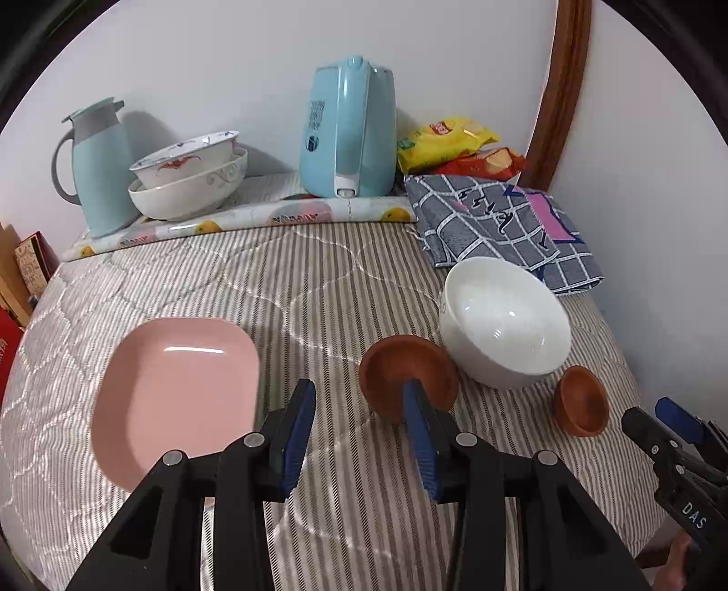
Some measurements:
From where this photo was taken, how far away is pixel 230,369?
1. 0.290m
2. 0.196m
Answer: 2.
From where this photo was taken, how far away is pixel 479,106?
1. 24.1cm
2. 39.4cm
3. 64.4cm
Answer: 2.
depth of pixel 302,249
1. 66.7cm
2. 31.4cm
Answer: 2.
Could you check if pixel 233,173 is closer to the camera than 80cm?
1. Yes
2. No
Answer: 1.
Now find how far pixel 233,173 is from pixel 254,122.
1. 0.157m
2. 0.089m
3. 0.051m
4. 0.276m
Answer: 1.
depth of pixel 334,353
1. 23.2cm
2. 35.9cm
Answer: 1.
